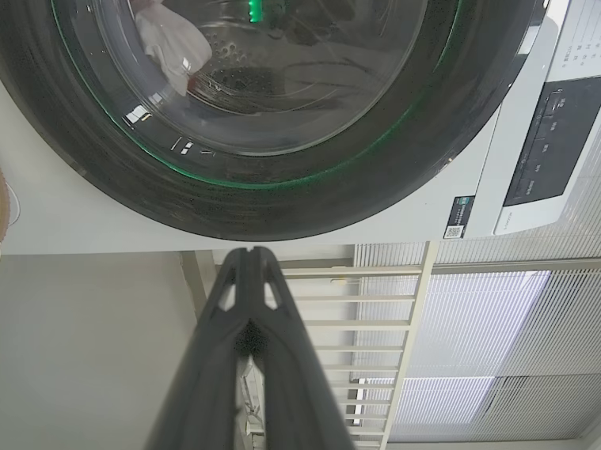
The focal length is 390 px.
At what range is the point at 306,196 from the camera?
0.418m

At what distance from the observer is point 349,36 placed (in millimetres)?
409

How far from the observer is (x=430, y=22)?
0.345 meters

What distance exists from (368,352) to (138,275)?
1247mm

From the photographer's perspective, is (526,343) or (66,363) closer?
(66,363)

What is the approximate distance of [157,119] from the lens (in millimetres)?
391

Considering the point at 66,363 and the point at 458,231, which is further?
the point at 66,363

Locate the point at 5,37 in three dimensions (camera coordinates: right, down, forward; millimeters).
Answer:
(-259, -166, 294)

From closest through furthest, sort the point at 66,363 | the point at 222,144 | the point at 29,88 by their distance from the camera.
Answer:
the point at 29,88
the point at 222,144
the point at 66,363

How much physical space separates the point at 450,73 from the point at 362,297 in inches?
59.81

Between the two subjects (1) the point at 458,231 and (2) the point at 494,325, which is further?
(2) the point at 494,325

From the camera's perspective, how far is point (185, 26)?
1.401 ft

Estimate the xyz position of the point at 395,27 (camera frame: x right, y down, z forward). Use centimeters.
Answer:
(9.3, -19.4, 37.8)

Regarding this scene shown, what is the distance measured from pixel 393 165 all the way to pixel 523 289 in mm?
1971

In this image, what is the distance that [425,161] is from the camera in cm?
39.5

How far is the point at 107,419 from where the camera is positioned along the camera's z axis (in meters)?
0.925

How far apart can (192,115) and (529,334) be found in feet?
7.914

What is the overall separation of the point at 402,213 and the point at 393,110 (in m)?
0.151

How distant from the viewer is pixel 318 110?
0.435 metres

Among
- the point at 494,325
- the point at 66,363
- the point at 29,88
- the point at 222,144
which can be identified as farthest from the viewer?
the point at 494,325

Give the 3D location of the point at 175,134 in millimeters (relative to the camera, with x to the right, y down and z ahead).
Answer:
(-134, -97, 398)

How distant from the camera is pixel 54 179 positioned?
1.440 ft

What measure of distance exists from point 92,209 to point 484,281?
1957mm
